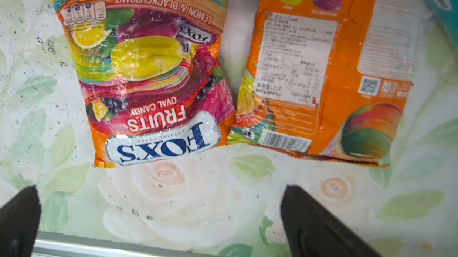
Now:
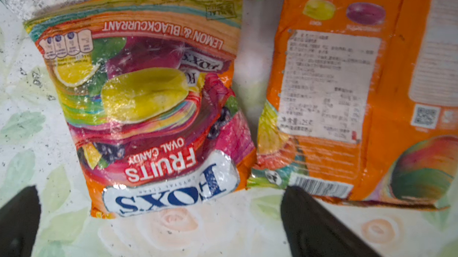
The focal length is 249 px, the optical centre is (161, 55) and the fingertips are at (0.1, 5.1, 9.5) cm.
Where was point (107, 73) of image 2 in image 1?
[116, 38]
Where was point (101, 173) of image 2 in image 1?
[106, 125]
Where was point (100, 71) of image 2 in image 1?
[111, 36]
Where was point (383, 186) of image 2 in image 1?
[335, 142]
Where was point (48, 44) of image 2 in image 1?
[68, 13]
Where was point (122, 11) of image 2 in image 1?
out of view
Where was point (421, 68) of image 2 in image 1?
[367, 47]
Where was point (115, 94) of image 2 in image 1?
[122, 56]
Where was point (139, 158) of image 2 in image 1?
[139, 111]
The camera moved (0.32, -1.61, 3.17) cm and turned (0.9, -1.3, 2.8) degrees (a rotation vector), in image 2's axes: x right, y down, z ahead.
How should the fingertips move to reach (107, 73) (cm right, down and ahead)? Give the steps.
Same point in image 1: (116, 38)
Lens distortion: small, but non-square pixels can throw off triangulation
Depth by eye ~ 13.9 cm
Right of the camera = (x - centre x) * depth / focal length = (107 - 161) * 13.9 / 249 = -3.0 cm
Down from the camera = (y - centre y) * depth / focal length = (73 - 55) * 13.9 / 249 = 1.0 cm
From the fingertips = (right, down, depth) - fingertips = (-3.0, 1.0, 13.9) - (0.1, 5.1, 9.5) = (-3.1, -4.1, 4.4) cm
Between the fingers? no
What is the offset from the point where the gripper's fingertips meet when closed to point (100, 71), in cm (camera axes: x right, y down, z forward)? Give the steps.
Same point in image 1: (111, 36)
Lens distortion: small, but non-square pixels can throw off triangulation
Depth by eye ~ 13.9 cm
Right of the camera = (x - centre x) * depth / focal length = (100 - 161) * 13.9 / 249 = -3.4 cm
Down from the camera = (y - centre y) * depth / focal length = (71 - 55) * 13.9 / 249 = 0.9 cm
From the fingertips = (right, down, depth) - fingertips = (-3.4, 0.9, 13.9) - (0.1, 5.1, 9.5) = (-3.5, -4.2, 4.4) cm
Between the fingers? no
